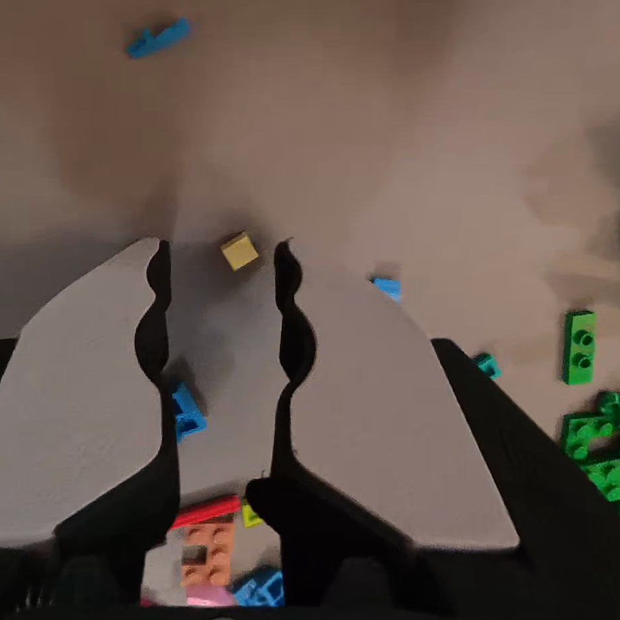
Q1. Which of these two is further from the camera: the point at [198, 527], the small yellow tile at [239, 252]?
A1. The more distant is the point at [198, 527].

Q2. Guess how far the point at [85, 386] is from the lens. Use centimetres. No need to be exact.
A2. The camera is 8 centimetres from the point at [85, 386].

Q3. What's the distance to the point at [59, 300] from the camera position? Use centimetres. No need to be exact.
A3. Estimated at 10 centimetres.

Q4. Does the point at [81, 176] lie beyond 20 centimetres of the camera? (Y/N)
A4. N

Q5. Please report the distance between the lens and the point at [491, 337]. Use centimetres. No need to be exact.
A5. The camera is 18 centimetres from the point at [491, 337].

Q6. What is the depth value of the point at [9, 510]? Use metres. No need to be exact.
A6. 0.06 metres from the camera.

